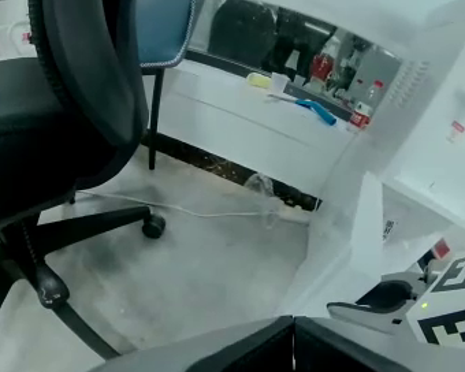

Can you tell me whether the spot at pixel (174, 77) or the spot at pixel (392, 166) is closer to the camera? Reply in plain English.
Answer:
The spot at pixel (392, 166), it seems.
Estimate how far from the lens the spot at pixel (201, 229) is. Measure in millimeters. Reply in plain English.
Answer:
Its depth is about 683 mm.
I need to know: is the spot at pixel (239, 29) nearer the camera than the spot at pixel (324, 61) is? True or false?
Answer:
false
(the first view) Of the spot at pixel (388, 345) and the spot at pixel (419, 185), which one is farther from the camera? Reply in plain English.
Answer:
I think the spot at pixel (419, 185).
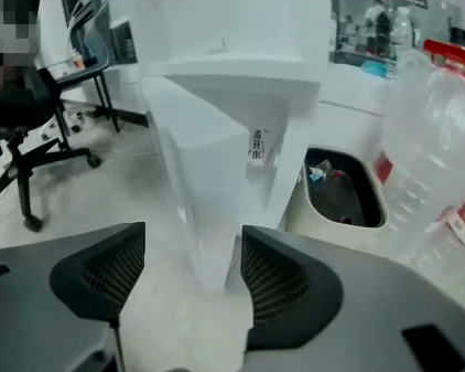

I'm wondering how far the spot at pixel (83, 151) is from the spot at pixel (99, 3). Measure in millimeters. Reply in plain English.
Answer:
Best guess: 1448 mm.
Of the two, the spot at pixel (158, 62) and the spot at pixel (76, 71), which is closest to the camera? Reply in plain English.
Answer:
It looks like the spot at pixel (158, 62) is nearer.
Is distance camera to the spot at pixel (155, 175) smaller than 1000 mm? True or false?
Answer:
true
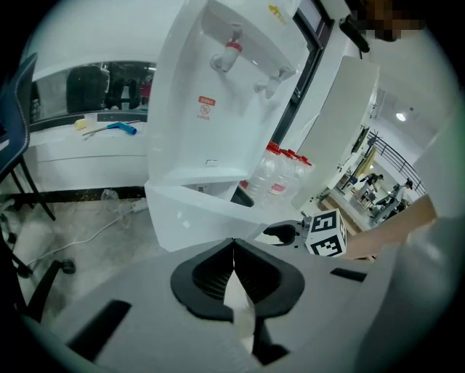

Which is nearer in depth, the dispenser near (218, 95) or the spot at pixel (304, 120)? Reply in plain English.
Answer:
That's the dispenser near (218, 95).
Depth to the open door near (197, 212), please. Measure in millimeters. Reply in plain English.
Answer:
Close to 235 mm.
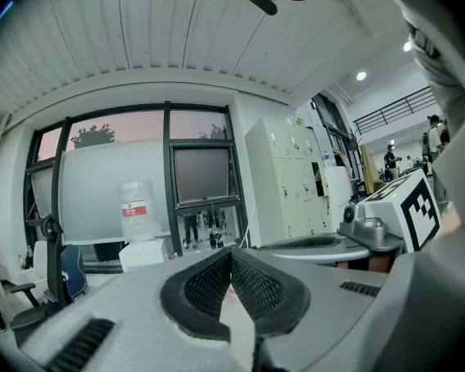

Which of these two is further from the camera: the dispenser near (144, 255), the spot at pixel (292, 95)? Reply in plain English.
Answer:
Looks like the spot at pixel (292, 95).
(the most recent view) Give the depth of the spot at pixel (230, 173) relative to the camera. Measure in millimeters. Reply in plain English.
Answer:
Somewhere near 1791 mm.
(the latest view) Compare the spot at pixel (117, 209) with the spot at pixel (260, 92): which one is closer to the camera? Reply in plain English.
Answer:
It looks like the spot at pixel (117, 209) is nearer.
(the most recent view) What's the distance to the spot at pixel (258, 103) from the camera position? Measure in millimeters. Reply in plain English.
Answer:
That's 1803 mm.
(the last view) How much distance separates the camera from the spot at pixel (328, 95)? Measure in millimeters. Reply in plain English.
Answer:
Around 4098 mm.
